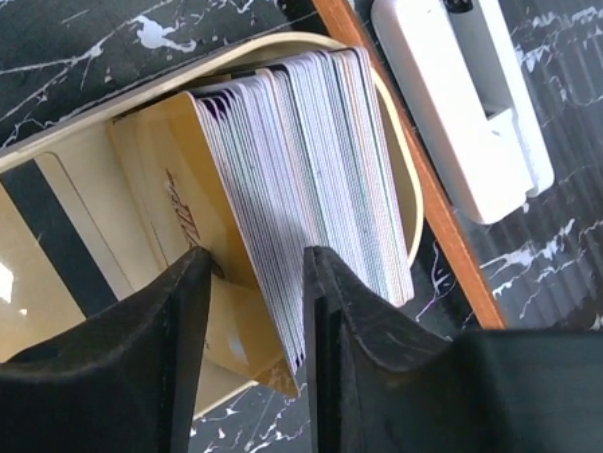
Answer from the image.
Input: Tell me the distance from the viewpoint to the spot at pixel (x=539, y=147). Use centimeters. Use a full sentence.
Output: In camera coordinates, the spot at pixel (x=539, y=147) has a depth of 21.7 cm.
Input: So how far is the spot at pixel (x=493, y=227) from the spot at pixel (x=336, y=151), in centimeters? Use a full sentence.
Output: The straight-line distance between the spot at pixel (x=493, y=227) and the spot at pixel (x=336, y=151) is 13.7 cm.
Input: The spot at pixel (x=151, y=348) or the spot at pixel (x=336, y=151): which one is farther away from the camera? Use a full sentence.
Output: Comparing the spot at pixel (x=151, y=348) with the spot at pixel (x=336, y=151), the object at greater depth is the spot at pixel (x=336, y=151).
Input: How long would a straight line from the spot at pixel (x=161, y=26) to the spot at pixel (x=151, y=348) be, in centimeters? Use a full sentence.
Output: The segment joining the spot at pixel (x=161, y=26) and the spot at pixel (x=151, y=348) has a length of 13.7 cm.
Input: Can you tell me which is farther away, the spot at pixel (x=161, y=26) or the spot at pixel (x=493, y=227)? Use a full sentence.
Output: Ranking the spot at pixel (x=161, y=26) and the spot at pixel (x=493, y=227) by depth, the farther comes out as the spot at pixel (x=493, y=227).
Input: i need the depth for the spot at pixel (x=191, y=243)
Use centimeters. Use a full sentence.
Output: The estimated depth of the spot at pixel (x=191, y=243) from the camera is 16.3 cm.
